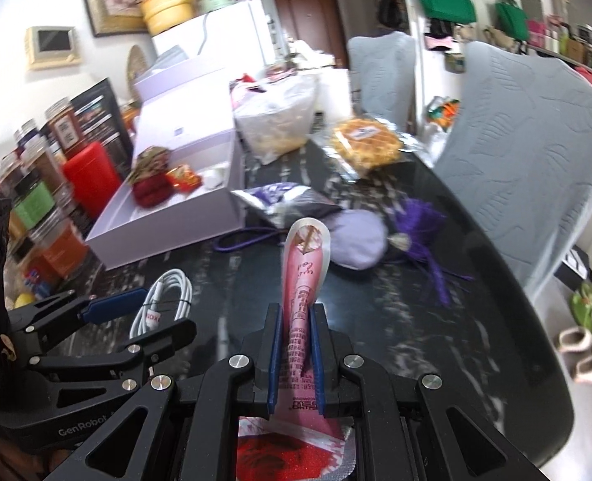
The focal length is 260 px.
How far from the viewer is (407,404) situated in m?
0.059

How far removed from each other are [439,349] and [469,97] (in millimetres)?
578

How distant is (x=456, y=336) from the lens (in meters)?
0.157

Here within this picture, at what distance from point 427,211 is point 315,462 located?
25.0cm

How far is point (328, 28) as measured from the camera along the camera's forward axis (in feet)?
9.321

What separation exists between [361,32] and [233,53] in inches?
107.58

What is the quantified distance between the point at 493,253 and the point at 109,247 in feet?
1.497

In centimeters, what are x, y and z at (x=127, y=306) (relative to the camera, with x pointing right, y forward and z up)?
(-13.2, 16.5, -5.1)

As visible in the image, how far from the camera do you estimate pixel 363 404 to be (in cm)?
5.6

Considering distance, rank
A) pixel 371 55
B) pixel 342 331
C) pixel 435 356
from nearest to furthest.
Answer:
pixel 435 356
pixel 342 331
pixel 371 55

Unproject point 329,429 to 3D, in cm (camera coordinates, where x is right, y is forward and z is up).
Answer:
(1.3, 7.8, -7.2)

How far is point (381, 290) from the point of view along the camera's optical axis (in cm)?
20.4

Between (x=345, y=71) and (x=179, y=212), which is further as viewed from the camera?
(x=345, y=71)

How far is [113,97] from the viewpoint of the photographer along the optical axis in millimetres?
397

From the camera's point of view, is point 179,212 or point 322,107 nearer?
point 179,212

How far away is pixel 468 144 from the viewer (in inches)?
18.00

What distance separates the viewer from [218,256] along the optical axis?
27.5cm

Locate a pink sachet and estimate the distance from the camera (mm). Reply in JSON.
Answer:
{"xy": [305, 267], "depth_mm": 134}
